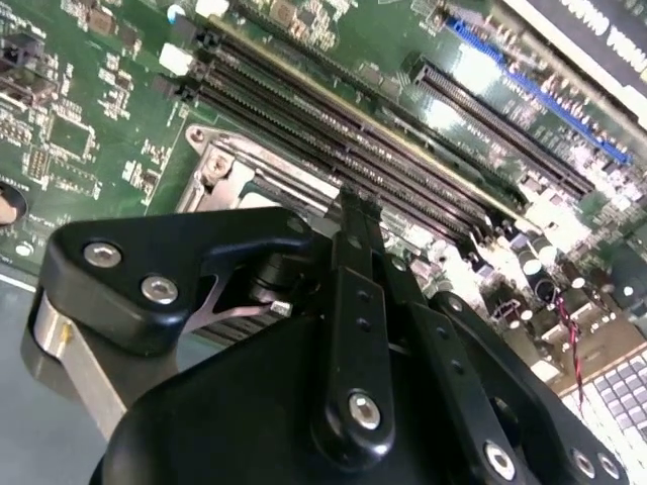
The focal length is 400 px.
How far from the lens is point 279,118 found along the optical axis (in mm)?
156

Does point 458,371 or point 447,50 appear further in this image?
point 447,50

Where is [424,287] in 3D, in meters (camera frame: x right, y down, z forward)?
(0.052, 0.024, 0.206)

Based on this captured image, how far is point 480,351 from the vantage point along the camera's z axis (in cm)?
10.3

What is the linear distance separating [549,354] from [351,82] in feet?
0.552

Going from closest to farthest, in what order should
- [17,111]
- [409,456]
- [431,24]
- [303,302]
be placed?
[409,456] < [303,302] < [431,24] < [17,111]

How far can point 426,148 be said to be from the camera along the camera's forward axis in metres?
0.139

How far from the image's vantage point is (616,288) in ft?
0.646

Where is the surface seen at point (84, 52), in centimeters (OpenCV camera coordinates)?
(-8.7, -6.9, 14.5)

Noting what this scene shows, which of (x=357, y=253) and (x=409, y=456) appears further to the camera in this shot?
(x=357, y=253)

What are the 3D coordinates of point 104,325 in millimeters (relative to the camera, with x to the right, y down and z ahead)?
(-37, 15, 69)

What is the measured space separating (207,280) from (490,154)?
127mm

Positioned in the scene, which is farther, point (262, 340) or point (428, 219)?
point (428, 219)

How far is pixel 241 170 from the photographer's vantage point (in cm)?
16.3

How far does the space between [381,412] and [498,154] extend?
134mm

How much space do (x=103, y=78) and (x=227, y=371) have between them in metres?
0.136

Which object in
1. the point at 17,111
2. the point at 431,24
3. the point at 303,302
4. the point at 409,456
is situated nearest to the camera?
the point at 409,456

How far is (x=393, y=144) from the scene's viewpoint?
0.157m

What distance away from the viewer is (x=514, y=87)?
0.484 ft

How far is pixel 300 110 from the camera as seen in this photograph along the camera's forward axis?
15.3 cm

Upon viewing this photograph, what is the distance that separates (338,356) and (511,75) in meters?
0.126

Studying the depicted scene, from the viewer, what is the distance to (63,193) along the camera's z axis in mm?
180

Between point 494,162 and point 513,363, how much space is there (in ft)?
0.311
